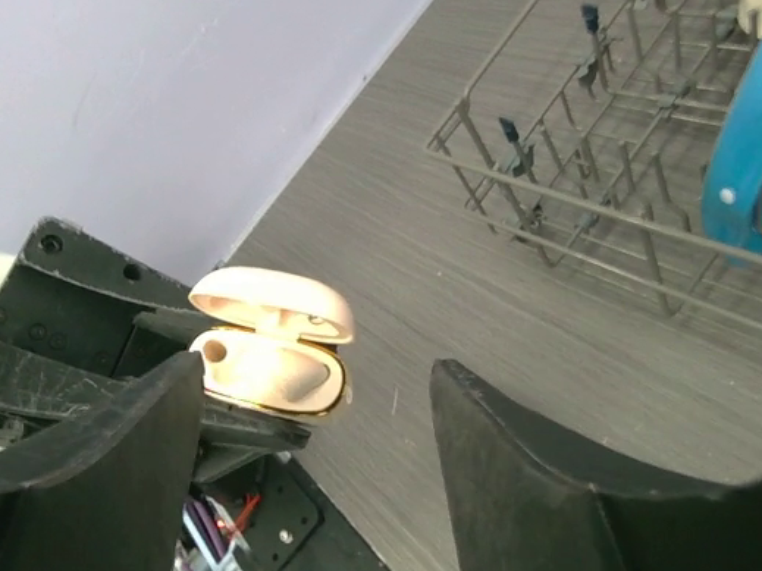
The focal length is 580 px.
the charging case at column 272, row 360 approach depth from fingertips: 1.4 cm
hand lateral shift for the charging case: 1.3 cm left
